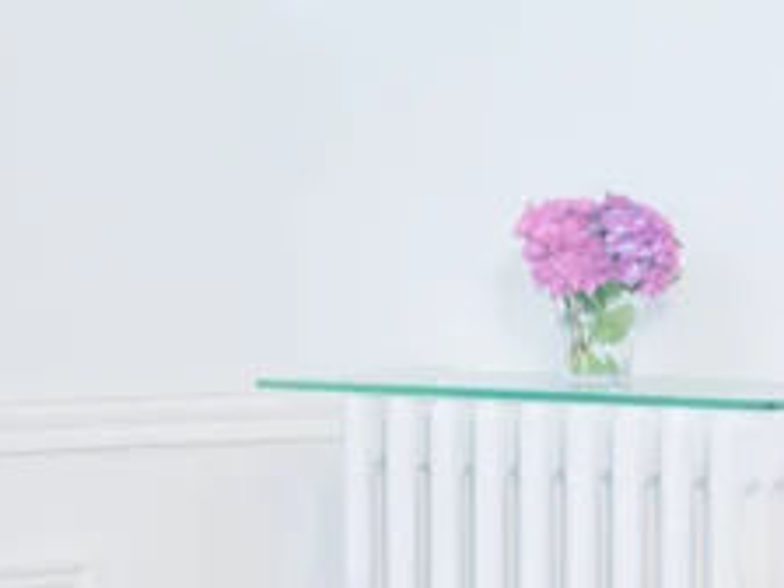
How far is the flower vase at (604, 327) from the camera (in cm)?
478.0
